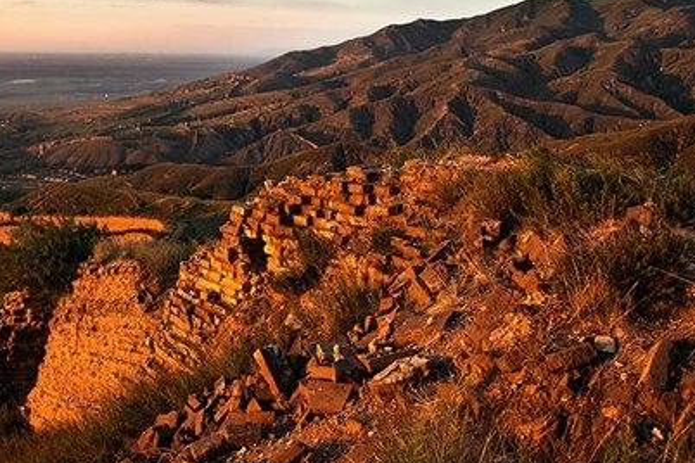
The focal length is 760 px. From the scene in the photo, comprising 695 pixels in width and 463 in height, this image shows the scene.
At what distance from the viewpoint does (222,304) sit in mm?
10025

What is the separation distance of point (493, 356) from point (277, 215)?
17.2ft

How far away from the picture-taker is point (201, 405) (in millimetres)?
6618

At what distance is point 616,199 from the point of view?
6.91 meters

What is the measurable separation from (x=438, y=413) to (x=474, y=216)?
3.57 m

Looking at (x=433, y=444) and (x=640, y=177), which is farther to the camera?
(x=640, y=177)

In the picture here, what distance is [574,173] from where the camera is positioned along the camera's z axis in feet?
23.1

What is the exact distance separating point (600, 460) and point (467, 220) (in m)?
3.65

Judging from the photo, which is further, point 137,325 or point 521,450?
point 137,325

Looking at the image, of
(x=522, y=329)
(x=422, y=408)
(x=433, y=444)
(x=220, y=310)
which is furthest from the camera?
(x=220, y=310)

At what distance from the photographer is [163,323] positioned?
1089cm

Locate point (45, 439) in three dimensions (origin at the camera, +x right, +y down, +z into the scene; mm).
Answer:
(-3662, 2543, 8974)

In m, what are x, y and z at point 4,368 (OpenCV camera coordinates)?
(-6.37, 2.58, 13.55)

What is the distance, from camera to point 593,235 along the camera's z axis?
249 inches

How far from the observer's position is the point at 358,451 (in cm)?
460

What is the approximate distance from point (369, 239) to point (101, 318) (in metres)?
5.89

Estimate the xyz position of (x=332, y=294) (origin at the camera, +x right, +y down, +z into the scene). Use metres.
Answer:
(-0.16, 0.62, 7.55)

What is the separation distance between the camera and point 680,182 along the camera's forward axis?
7176mm

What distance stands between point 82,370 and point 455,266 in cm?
765

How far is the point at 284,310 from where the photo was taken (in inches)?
345

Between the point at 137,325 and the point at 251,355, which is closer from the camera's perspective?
the point at 251,355

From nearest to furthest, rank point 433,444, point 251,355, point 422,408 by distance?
point 433,444 < point 422,408 < point 251,355

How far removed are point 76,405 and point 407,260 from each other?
6.91 meters
